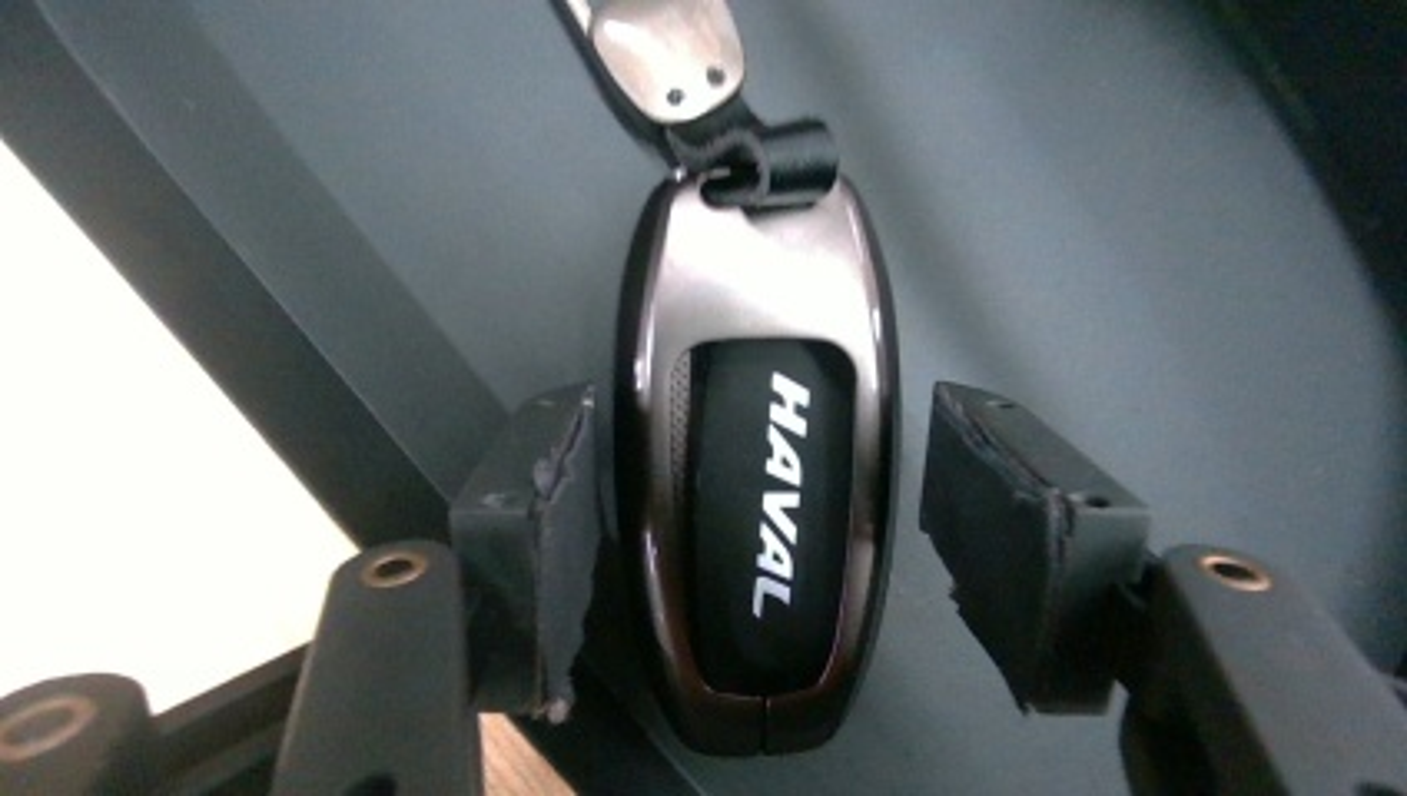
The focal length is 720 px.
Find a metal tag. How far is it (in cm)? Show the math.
Location: (665, 51)
Edge pixels: (602, 63), (741, 63)
Apparent span = 741 - 602 = 139 px
True span ≈ 2.2 cm
Depth = focal length · true span / apparent span = 720 · 2.2 / 139 = 11.4 cm
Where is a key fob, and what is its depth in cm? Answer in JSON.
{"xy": [758, 449], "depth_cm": 8.5}
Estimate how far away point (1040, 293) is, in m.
0.121
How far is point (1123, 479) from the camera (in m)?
0.124
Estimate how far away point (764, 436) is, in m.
0.085
